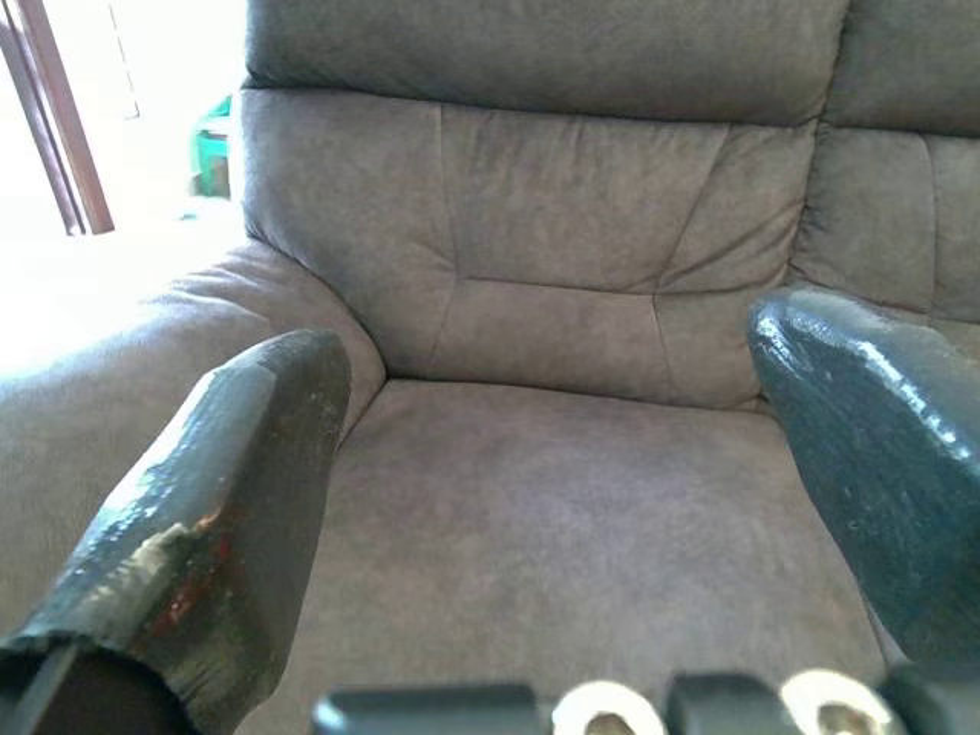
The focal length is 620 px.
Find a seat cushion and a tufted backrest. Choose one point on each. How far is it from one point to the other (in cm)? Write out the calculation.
Seat cushion: at (548, 539), depth: about 48.9 cm
Tufted backrest: at (545, 192), depth: about 67.0 cm
Offset across the image: about 32.5 cm
Depth offset = 67.0 - 48.9 = 18.1 cm
Straight-line distance = sqrt(offset across the image^2 + depth offset^2) = sqrt(32.5^2 + 18.1^2) = 37.2 cm
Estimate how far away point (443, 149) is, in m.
0.680
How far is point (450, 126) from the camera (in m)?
0.681
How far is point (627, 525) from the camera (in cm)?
50.5
